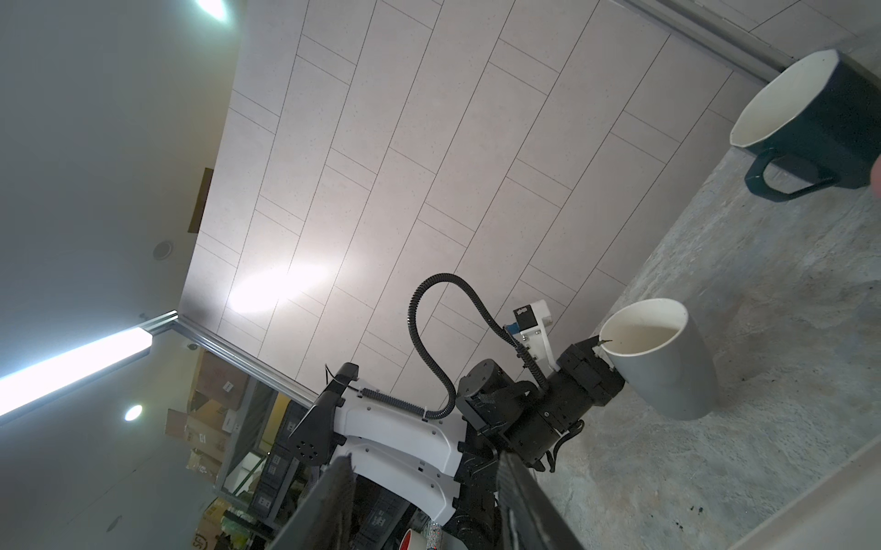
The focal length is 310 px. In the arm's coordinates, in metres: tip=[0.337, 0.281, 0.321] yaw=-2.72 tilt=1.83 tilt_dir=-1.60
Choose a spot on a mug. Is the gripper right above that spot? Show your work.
Mug: at (656, 375)
Spot straight below the gripper: below the image
Offset right in the image: about 0.109 m
Offset up in the image: about 0.206 m
Image right, in the arm's axes = (cos(yaw), sin(yaw)) = (cos(-2.72), sin(-2.72)) = (-0.912, -0.409)
Image up, in the arm's axes = (-sin(yaw), cos(yaw)) = (0.409, -0.912)
Move = offset right * image right + offset up * image up = 0.109 * (-0.912, -0.409) + 0.206 * (0.409, -0.912) = (-0.015, -0.232) m
Goal = tip + move = (0.337, 0.281) + (-0.015, -0.232) = (0.322, 0.049) m
Length of the move = sqrt((-0.015)^2 + (-0.232)^2) = 0.232 m
Lined up (within 0.02 m)? 0.232 >= 0.02, so no
